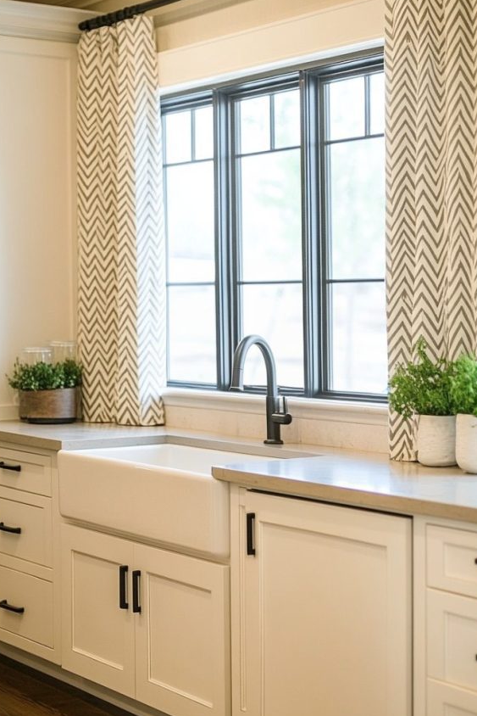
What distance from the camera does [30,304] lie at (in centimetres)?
452

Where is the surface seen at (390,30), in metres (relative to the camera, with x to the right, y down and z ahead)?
(0.45, -0.98, 3.24)

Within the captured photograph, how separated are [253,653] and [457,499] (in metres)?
0.82

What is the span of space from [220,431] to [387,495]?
1.55m

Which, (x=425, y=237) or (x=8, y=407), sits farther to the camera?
(x=8, y=407)

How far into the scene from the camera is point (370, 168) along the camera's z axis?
3594 millimetres

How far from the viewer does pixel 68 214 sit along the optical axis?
4.60 metres

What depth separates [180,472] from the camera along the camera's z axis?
3.16 metres

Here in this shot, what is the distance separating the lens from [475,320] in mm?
3033

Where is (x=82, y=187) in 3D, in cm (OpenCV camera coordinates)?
(-65, -70, 450)

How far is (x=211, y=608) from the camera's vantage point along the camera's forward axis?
10.1ft

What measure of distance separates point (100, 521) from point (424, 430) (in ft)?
3.65

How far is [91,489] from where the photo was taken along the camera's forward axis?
3.55m

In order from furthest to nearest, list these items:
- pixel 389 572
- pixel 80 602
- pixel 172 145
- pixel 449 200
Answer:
1. pixel 172 145
2. pixel 80 602
3. pixel 449 200
4. pixel 389 572

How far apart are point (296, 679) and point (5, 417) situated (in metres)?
2.06

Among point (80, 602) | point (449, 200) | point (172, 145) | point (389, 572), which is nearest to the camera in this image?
point (389, 572)

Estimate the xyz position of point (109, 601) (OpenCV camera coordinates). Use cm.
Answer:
(-41, 78, 352)

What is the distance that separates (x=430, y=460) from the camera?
9.99 feet

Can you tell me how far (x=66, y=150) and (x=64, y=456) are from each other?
152 cm

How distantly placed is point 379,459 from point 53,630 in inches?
54.3

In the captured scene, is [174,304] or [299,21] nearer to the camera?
[299,21]

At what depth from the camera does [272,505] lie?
2.89 meters
